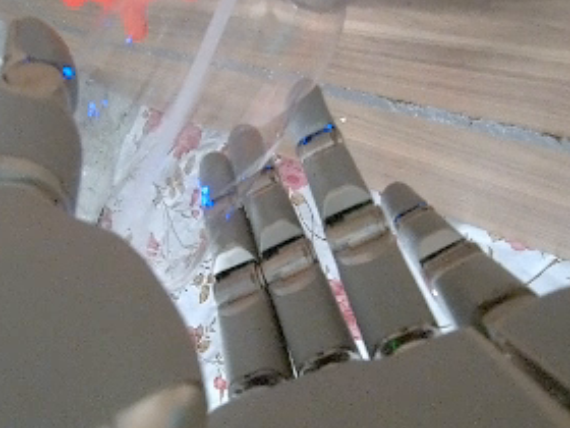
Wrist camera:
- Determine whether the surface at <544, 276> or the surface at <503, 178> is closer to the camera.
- The surface at <503, 178>
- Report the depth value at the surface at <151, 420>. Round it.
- Approx. 4 cm
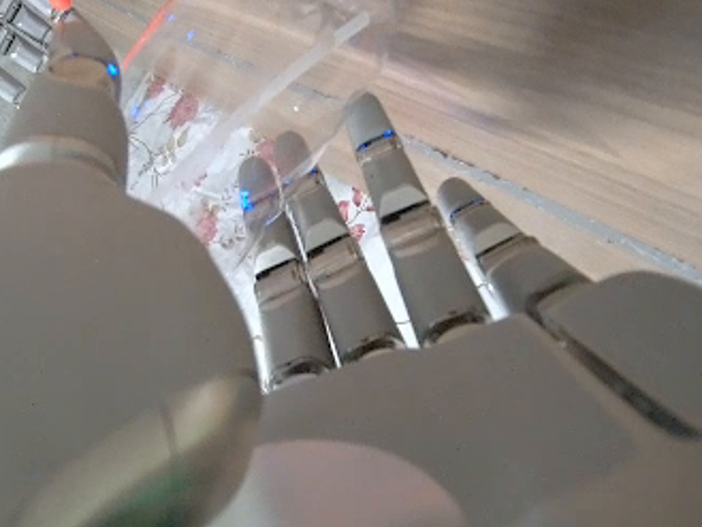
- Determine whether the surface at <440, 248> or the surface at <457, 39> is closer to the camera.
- The surface at <440, 248>
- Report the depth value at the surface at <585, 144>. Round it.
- Approx. 18 cm
